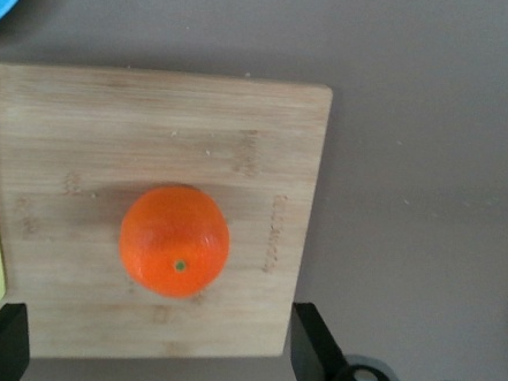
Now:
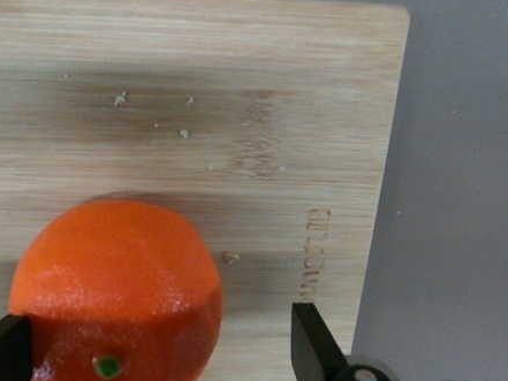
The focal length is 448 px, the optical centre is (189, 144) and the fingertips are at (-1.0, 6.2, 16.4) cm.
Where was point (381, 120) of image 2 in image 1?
[316, 147]
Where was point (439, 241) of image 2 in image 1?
[350, 215]
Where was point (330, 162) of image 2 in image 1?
[287, 170]
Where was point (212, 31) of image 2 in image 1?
[226, 99]
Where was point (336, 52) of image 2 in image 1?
[292, 111]
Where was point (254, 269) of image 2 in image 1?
[243, 228]
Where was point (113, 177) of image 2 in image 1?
[167, 175]
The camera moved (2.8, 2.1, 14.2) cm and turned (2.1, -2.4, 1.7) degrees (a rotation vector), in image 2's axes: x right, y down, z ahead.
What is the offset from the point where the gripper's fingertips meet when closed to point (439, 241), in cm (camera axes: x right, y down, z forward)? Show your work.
Match in image 1: (350, 215)
Lens distortion: small
With the camera's turn undone = (350, 215) rotated by (-2.1, 2.4, -1.7) degrees = (375, 228)
Parallax in x = 375 - 439 = -64 px
Pixels from centre = 375 - 189 = 186 px
Depth = (focal length * move right - pixels from centre * move ahead) / parallax = (448 * 2.8 - 186 * 14.2) / (-64) = (1254.4 - 2641.2) / (-64) = -1386.8 / (-64) = 21.7 cm
Right of the camera: about 12.3 cm
Down from the camera: about 4.7 cm
From the fingertips = (right, down, depth) - fingertips = (12.3, 4.7, 21.7) - (-1.0, 6.2, 16.4) = (13.3, -1.5, 5.3) cm
Is that point where the fingertips would close? no
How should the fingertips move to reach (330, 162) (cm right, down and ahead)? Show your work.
Match in image 1: (287, 170)
Lens distortion: small, but there's too little parallax to triangulate reliably
Depth: about 18.3 cm
Right of the camera = (x - centre x) * depth / focal length = (330 - 189) * 18.3 / 448 = 5.8 cm
Down from the camera = (y - centre y) * depth / focal length = (162 - 144) * 18.3 / 448 = 0.7 cm
From the fingertips = (right, down, depth) - fingertips = (5.8, 0.7, 18.3) - (-1.0, 6.2, 16.4) = (6.8, -5.5, 1.9) cm
Is that point where the fingertips would close? no
